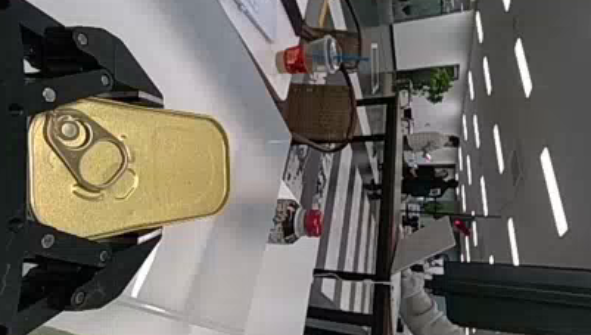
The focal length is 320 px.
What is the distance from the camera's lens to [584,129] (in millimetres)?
3560

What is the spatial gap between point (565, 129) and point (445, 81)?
5.044 metres

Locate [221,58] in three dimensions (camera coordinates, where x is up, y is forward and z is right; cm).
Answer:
(12.6, 36.7, -8.5)

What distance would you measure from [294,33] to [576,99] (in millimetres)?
4258

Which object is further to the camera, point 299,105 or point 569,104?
point 569,104

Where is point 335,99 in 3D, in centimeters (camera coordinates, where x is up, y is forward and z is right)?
(33.3, 156.8, 19.5)

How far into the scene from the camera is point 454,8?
879.2 cm

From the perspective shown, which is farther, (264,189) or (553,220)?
(553,220)

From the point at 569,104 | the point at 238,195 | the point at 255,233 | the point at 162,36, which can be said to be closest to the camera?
the point at 162,36

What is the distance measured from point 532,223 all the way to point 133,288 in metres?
5.740

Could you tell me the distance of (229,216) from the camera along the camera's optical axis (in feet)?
1.406

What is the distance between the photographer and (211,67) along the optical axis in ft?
1.246

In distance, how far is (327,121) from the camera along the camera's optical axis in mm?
1570

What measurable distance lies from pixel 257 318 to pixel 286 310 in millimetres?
127

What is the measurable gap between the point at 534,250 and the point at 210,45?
570.8cm

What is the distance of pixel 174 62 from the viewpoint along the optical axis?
0.365 meters

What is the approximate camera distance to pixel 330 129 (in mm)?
1574

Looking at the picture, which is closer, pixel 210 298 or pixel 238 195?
pixel 210 298

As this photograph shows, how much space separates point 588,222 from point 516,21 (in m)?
3.833

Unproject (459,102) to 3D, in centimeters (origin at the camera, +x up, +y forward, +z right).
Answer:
(177.3, 866.6, 446.3)

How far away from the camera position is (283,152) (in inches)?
18.04

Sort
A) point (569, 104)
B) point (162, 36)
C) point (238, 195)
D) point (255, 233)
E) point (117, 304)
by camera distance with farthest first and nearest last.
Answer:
point (569, 104) > point (238, 195) > point (255, 233) > point (162, 36) > point (117, 304)

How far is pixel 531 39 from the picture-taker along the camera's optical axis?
16.188ft
